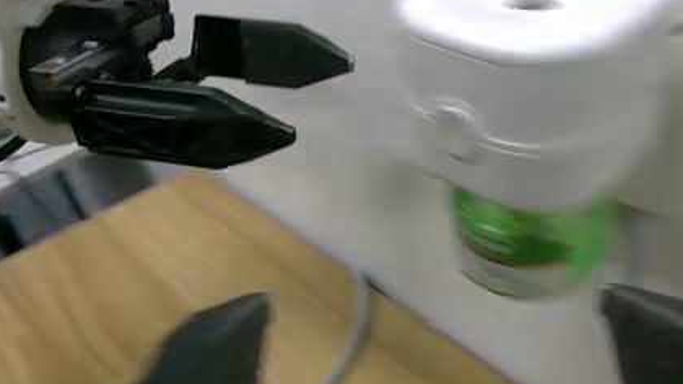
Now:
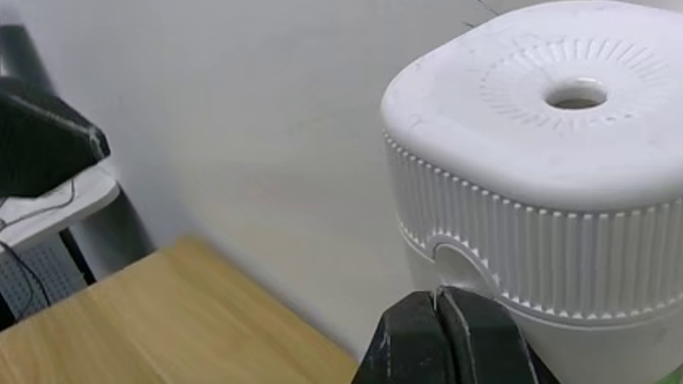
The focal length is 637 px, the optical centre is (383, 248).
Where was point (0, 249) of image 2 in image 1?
[14, 179]
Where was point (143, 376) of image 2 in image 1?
[159, 288]
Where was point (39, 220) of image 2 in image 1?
[47, 154]
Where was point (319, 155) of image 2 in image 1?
hidden
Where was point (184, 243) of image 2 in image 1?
[191, 174]
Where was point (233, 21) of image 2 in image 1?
out of view
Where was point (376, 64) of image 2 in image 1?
out of view
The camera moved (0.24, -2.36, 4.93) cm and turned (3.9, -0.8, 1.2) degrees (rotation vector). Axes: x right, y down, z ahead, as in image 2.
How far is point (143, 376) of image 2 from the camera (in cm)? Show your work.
In image 1: (159, 288)
Lens distortion: small
Corrected for the turn = (159, 288) rotated by (-3.9, 0.8, -1.2) degrees = (169, 336)
Shift in y = 336 − 376 = -40 px
Pixels from centre = 336 − 248 = 88 px
Depth = (focal length × move down − pixels from centre × move ahead) / shift = (637 × (-2.36) − 88 × 4.93) / (-40) = (-1503.32 − 433.84) / (-40) = -1937.16 / (-40) = 48.4 cm
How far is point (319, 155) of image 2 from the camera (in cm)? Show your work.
In image 1: hidden, so can't triangulate
Estimated depth ≈ 33.8 cm
